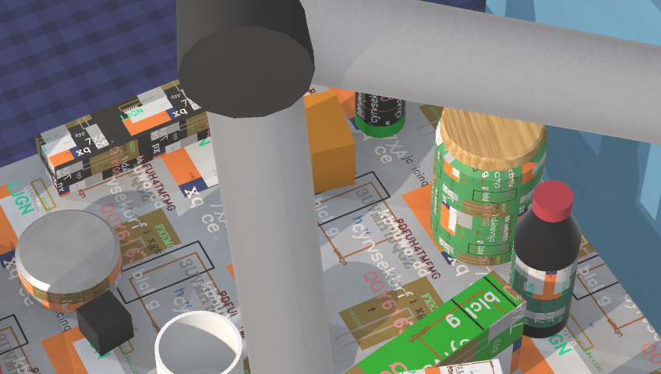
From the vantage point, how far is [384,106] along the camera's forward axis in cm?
168.5

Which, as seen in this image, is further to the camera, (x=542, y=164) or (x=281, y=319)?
(x=542, y=164)

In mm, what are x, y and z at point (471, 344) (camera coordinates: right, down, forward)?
(105, 117, 1476)

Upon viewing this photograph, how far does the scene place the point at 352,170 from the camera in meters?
1.67

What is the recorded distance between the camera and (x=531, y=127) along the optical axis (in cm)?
154.4

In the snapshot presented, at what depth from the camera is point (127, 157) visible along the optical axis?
1681mm

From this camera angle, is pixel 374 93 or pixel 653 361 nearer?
pixel 374 93

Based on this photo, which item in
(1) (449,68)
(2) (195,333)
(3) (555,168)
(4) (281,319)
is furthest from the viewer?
(3) (555,168)

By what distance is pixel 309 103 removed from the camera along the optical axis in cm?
167.1

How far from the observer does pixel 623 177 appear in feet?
5.70

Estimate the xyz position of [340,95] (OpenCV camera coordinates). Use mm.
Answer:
(9, -81, 1748)

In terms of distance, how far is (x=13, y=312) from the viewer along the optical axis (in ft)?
5.25

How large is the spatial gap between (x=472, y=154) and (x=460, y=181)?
1.29 inches

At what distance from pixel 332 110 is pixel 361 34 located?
2.663 feet

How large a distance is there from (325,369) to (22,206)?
66.7 cm

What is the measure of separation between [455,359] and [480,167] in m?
0.16

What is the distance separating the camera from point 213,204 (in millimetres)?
1671
